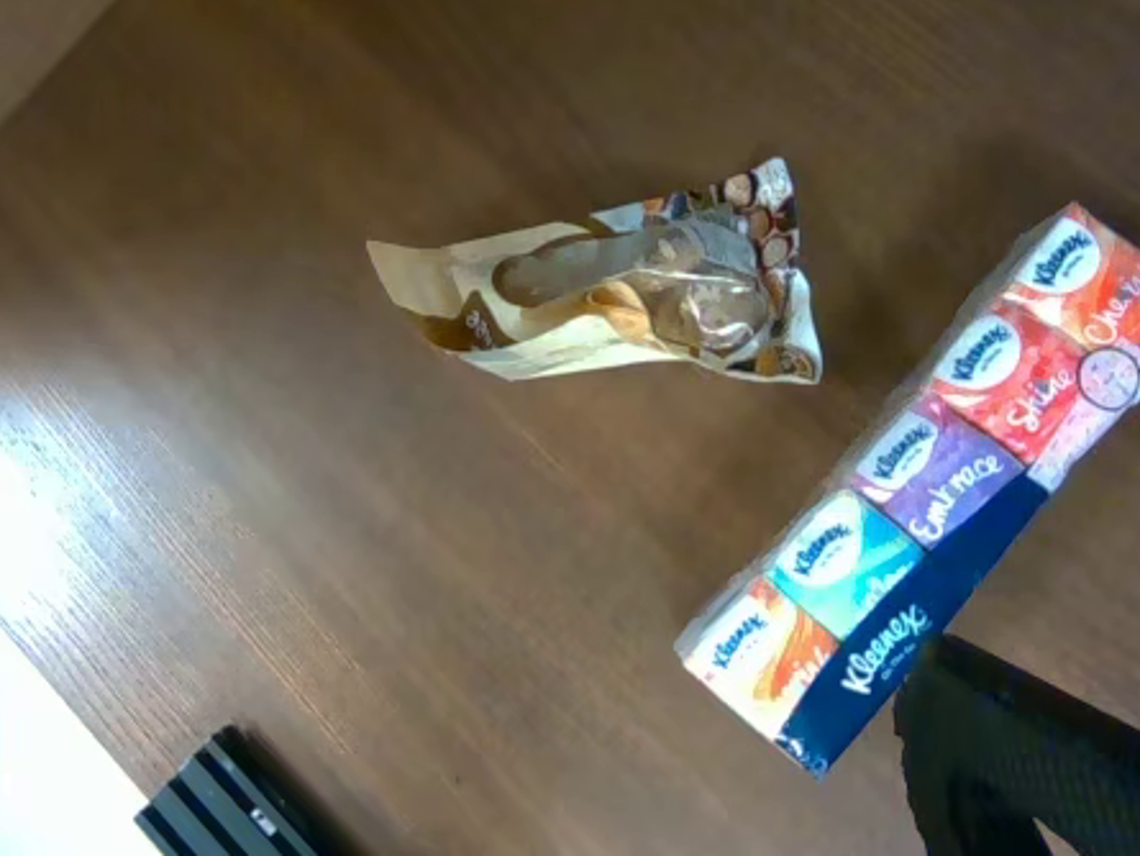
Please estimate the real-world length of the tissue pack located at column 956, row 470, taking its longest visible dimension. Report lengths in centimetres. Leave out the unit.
26.3
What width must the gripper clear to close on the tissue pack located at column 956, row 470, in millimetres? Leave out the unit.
70
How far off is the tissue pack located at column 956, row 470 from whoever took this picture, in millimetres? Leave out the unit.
352
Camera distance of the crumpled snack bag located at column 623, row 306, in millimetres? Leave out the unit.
386
